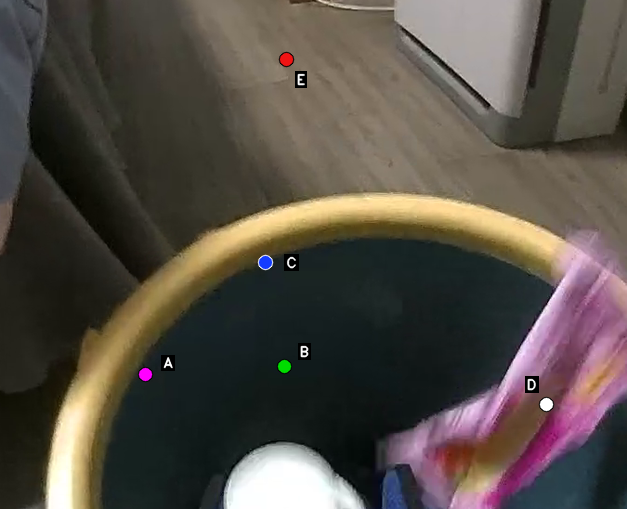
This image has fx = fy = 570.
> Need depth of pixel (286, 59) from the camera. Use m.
approximately 0.993 m
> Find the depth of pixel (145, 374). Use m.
approximately 0.227 m
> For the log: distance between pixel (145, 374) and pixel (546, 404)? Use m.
approximately 0.157 m
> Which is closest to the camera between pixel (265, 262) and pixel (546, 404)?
pixel (546, 404)
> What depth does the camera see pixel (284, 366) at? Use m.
approximately 0.300 m
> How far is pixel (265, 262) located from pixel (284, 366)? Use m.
approximately 0.066 m
